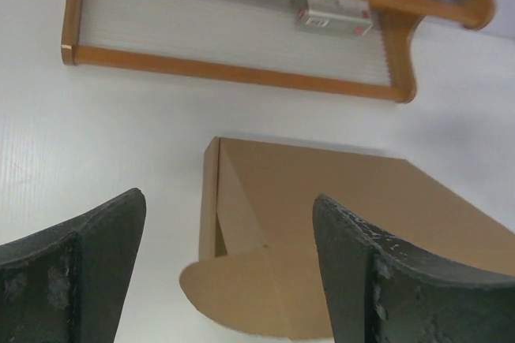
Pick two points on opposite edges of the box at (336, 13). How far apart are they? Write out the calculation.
Real span ≈ 11.5 cm
Edge pixels: (297, 8), (372, 19)
Apparent span = sqrt((372 - 297)^2 + (19 - 8)^2) = 76 px
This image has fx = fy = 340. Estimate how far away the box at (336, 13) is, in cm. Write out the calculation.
Depth = focal length * real span / apparent span = 340 * 11.5 / 76 = 51.4 cm
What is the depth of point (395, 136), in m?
0.525
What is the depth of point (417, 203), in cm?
34.6
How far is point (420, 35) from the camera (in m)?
0.614
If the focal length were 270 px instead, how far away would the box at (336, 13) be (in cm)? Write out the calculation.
Depth = focal length * real span / apparent span = 270 * 11.5 / 76 = 40.9 cm
